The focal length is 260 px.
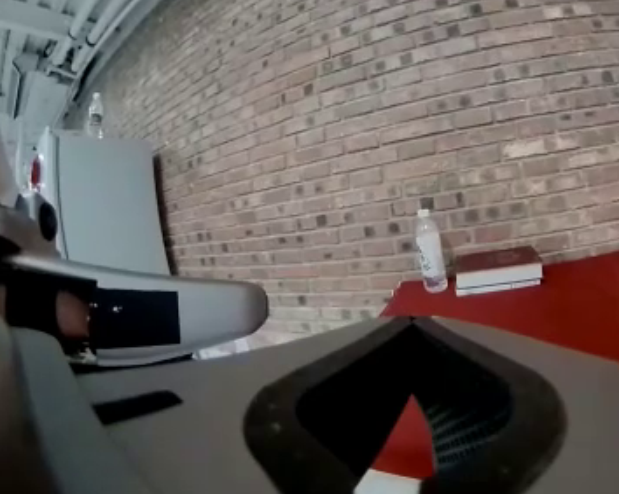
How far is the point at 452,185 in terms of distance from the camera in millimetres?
664

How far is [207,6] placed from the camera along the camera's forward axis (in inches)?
43.11

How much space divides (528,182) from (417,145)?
35.2 cm

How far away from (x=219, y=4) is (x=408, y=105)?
115.8cm

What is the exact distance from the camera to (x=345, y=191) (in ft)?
2.835

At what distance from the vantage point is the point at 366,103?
748mm

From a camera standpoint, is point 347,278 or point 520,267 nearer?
point 520,267

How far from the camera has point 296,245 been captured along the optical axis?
103.4cm

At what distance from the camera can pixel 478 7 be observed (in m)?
0.465

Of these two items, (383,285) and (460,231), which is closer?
(460,231)

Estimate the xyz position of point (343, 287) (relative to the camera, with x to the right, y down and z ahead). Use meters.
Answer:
(0.116, 0.145, 0.964)

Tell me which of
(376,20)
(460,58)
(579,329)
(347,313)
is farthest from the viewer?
(347,313)

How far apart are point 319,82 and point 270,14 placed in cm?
43.9

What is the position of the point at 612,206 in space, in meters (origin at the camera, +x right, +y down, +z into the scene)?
(0.812, -0.067, 0.404)

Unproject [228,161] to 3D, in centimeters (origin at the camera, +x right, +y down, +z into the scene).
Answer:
(-36.3, -35.0, 114.9)

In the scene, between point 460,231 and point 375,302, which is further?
point 375,302

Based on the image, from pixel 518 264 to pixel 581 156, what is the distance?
0.376m

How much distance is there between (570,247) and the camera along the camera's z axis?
1.660ft

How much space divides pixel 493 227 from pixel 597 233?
1.050 feet

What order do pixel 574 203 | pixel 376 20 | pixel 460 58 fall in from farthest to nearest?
pixel 376 20 > pixel 460 58 > pixel 574 203

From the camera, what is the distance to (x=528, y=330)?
0.350 metres

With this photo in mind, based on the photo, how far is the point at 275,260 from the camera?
3.658 ft

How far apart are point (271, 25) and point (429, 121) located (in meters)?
0.784
